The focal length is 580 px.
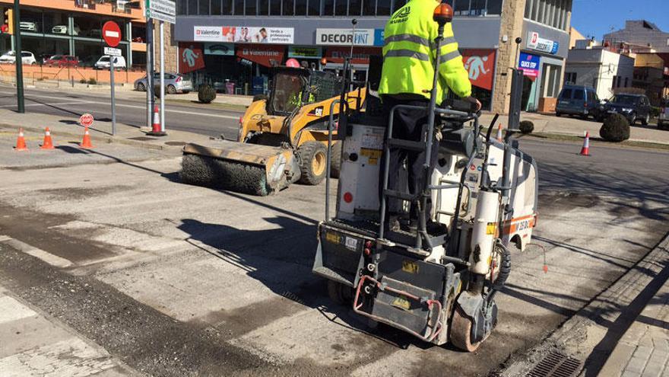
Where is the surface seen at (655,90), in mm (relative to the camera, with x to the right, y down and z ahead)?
(32586, -9949, 59125)

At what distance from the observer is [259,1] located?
138ft

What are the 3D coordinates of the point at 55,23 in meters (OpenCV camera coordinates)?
(-28.33, -16.69, 59.25)

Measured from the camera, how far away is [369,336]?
5145 mm

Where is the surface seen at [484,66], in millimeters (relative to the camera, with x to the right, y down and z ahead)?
(8945, -7246, 34719)

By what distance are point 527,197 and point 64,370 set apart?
4567 mm

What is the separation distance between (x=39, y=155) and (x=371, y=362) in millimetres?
11565

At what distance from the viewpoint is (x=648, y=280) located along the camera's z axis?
700 cm

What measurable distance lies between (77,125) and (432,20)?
55.9 ft

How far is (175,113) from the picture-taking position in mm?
26609

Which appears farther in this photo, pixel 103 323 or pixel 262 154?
pixel 262 154

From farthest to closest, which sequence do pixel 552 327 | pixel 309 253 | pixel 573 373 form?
pixel 309 253
pixel 552 327
pixel 573 373

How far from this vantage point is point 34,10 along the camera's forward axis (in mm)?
56781

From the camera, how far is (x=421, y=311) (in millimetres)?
4691

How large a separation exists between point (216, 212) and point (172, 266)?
2649mm

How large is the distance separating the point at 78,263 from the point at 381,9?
33.9 m

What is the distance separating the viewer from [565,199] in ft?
38.7

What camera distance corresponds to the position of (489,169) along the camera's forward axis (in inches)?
214

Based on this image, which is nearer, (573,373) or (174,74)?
(573,373)

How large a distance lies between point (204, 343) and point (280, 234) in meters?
3.40

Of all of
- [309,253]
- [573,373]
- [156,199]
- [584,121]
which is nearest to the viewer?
[573,373]

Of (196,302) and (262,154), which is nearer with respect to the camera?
(196,302)

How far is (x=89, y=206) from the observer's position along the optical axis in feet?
30.0
